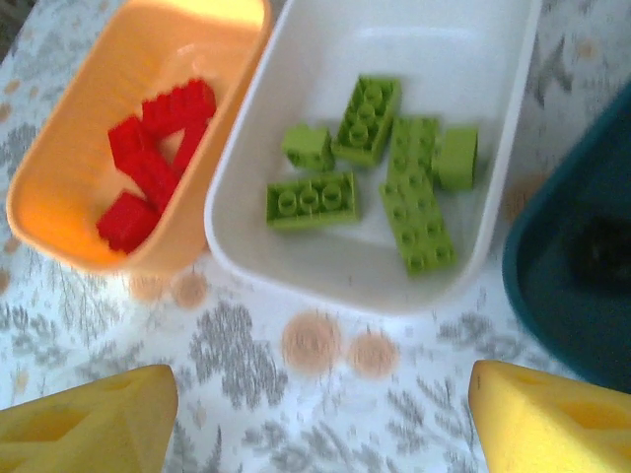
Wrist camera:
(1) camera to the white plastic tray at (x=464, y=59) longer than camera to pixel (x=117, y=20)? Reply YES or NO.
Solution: NO
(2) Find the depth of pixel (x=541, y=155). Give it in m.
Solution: 0.251
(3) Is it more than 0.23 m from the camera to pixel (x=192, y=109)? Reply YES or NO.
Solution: YES
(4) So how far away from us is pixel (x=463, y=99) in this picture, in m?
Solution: 0.275
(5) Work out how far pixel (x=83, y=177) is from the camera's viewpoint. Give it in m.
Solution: 0.342
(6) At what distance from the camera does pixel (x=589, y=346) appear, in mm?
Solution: 208
